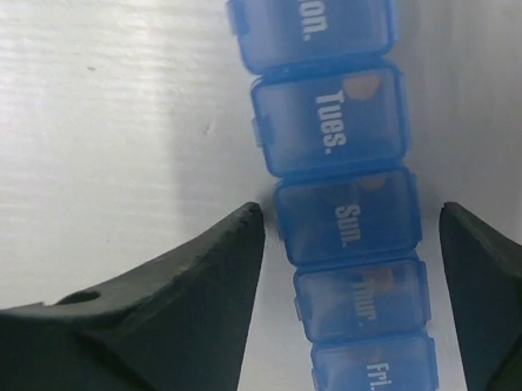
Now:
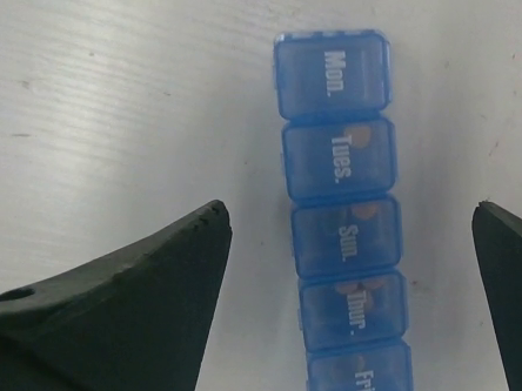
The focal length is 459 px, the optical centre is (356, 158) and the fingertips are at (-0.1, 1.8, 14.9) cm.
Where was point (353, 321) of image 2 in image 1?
[361, 312]
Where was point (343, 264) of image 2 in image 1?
[344, 250]
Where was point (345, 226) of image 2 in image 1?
[343, 205]
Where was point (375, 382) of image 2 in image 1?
[391, 374]
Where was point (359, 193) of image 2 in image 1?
[359, 164]
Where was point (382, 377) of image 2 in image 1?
[399, 370]
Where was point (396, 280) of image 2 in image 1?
[412, 266]
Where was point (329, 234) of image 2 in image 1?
[324, 215]
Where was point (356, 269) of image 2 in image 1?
[361, 254]
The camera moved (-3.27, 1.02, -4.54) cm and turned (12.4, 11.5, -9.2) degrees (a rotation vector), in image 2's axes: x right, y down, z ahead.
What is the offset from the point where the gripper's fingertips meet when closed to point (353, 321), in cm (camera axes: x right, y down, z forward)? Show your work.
Same point in image 1: (361, 312)
Lens distortion: small
Without the rotation = (361, 312) rotated by (-12.4, -11.5, 9.2) degrees = (226, 429)
Disparity in x = 226 - 353 = -127 px
Pixels from centre = 226 - 356 = -130 px
Depth = (focal length * move right - pixels from centre * move ahead) / disparity = (459 * (-3.27) - (-130) * (-4.54)) / (-127) = (-1500.93 - 590.2) / (-127) = -2091.13 / (-127) = 16.5 cm
Right of the camera = (x - centre x) * depth / focal length = (353 - 356) * 16.5 / 459 = -0.1 cm
Down from the camera = (y - centre y) * depth / focal length = (321 - 158) * 16.5 / 459 = 5.9 cm
From the fingertips = (right, down, depth) - fingertips = (-0.1, 5.9, 16.5) - (-0.1, 1.8, 14.9) = (0.0, 4.1, 1.6) cm
If I closed now, would that point be between the fingertips? no
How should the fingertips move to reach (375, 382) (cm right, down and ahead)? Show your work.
Same point in image 1: (391, 374)
Lens distortion: small
Without the rotation = (391, 374) rotated by (-12.4, -11.5, 9.2) degrees = (247, 511)
Disparity in y = 511 - 382 = 129 px
Pixels from centre = 511 - 158 = 353 px
Depth = (focal length * move down - pixels from centre * move ahead) / disparity = (459 * 1.02 - 353 * (-4.54)) / 129 = (468.18 - (-1602.62)) / 129 = 2070.8 / 129 = 16.1 cm
Right of the camera = (x - centre x) * depth / focal length = (375 - 356) * 16.1 / 459 = 0.7 cm
Down from the camera = (y - centre y) * depth / focal length = (382 - 158) * 16.1 / 459 = 7.9 cm
From the fingertips = (right, down, depth) - fingertips = (0.7, 7.9, 16.1) - (-0.1, 1.8, 14.9) = (0.8, 6.1, 1.2) cm
If I closed now, would that point be between the fingertips? no
